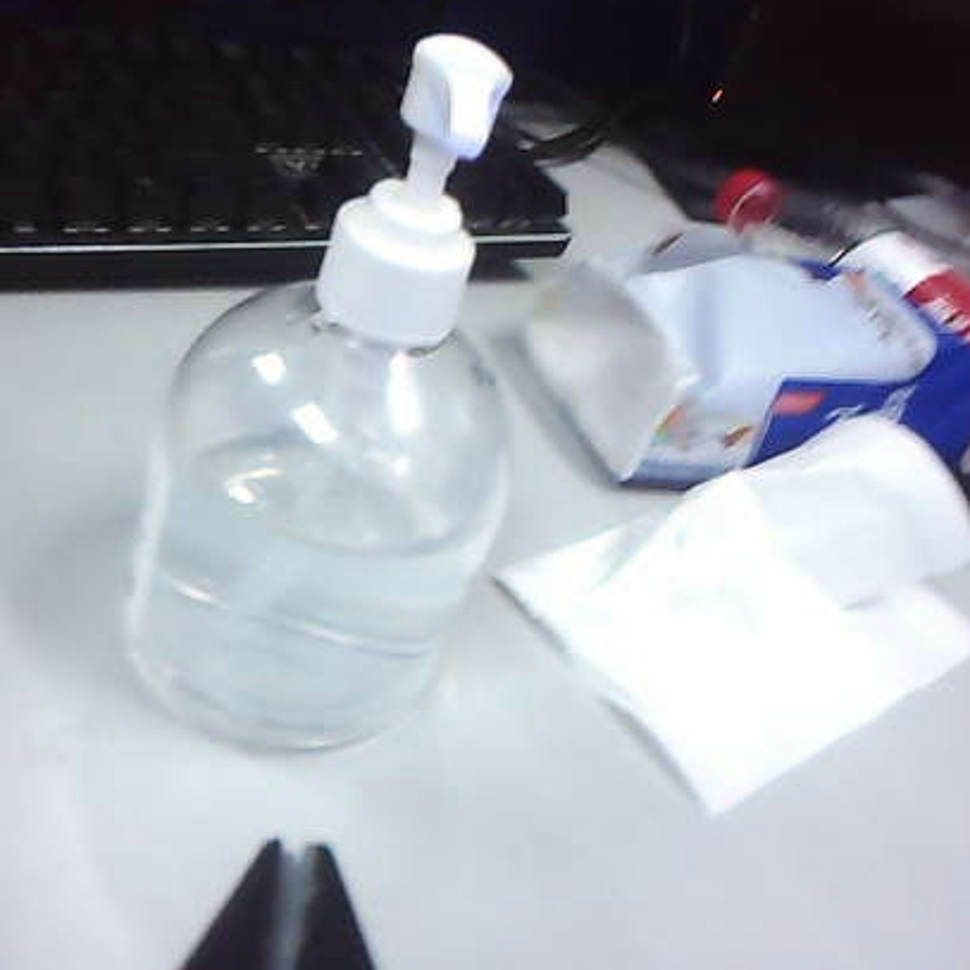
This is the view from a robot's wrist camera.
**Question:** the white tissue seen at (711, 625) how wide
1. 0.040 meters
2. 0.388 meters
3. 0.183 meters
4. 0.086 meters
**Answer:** 4

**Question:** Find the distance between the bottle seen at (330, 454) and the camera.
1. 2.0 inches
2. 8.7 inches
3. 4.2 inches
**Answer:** 2

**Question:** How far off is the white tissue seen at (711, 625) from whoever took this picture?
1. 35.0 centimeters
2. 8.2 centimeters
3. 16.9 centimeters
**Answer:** 1

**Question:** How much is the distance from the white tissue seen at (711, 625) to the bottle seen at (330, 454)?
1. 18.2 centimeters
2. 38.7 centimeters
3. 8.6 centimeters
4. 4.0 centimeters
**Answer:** 1

